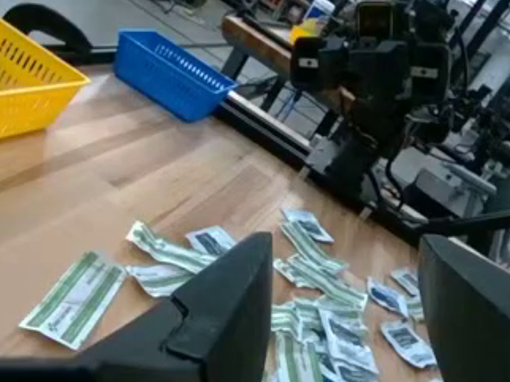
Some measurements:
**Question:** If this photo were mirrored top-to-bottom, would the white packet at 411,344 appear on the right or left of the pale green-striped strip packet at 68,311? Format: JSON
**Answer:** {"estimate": "right"}

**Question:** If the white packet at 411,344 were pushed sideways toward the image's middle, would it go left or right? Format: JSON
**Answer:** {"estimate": "left"}

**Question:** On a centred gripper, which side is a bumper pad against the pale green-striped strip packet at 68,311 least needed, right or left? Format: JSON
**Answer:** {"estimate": "right"}

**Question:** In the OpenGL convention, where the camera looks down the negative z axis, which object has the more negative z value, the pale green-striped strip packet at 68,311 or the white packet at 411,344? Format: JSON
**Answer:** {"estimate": "the white packet"}

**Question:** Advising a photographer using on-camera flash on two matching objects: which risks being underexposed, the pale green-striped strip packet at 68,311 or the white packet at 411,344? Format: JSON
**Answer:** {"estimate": "the white packet"}

